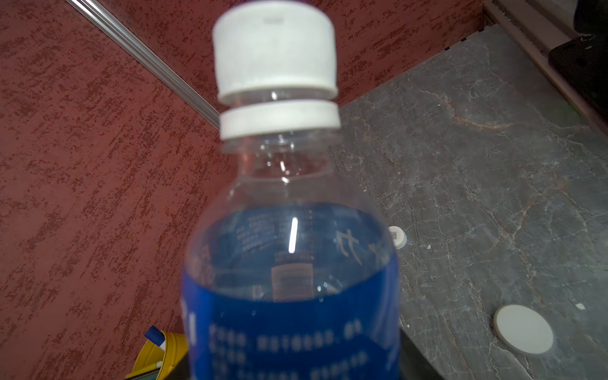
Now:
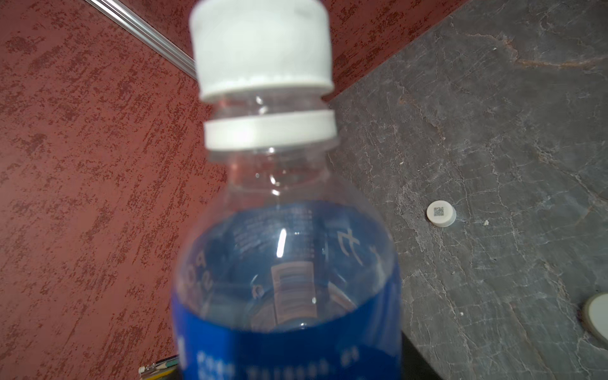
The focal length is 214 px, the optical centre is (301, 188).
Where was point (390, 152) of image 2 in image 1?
[356, 180]
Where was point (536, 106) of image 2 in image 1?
[466, 155]
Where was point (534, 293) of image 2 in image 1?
[461, 306]
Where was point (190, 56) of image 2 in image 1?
[170, 67]
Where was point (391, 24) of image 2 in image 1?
[361, 70]
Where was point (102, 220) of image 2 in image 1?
[50, 227]
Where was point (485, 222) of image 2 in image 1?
[428, 246]
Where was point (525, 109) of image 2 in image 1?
[458, 156]
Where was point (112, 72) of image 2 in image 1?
[82, 72]
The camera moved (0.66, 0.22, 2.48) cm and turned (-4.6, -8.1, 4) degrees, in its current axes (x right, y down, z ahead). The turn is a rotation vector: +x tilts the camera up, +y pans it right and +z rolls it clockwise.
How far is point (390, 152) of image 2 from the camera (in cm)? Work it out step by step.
In image 1: (356, 180)
Lens distortion: small
Corrected for the turn = (356, 180) rotated by (4.6, 8.1, -4) degrees = (389, 157)
Parallax in y = 157 - 152 = 5 px, too small to triangulate
Estimated depth ~ 37.5 cm
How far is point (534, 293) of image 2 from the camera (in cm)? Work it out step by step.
In image 1: (461, 306)
Lens distortion: small, but non-square pixels can throw off triangulation
Estimated depth ~ 19.4 cm
